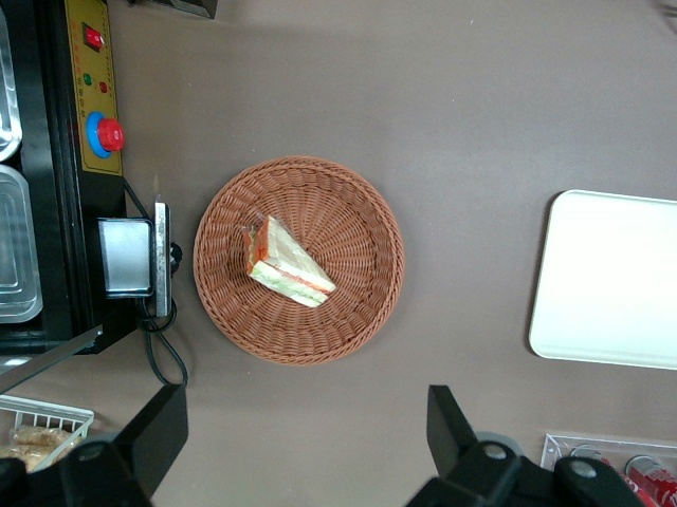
If you resized a life-size image of the basket located at x=334, y=213 to match the actual dimensions of the sandwich, would you be enlarging it?
no

From which side should air be blown at the tray located at x=605, y=305 to move it away from the photo's middle, left or right?
left

For the tray located at x=605, y=305 to come late in a sideways sweep across the picture, which side should the sweep start on, right or left?
left

If a gripper carried one of them right in front of its camera, which would leave more of the scene visible, the basket located at x=334, y=213 or the sandwich?
the sandwich

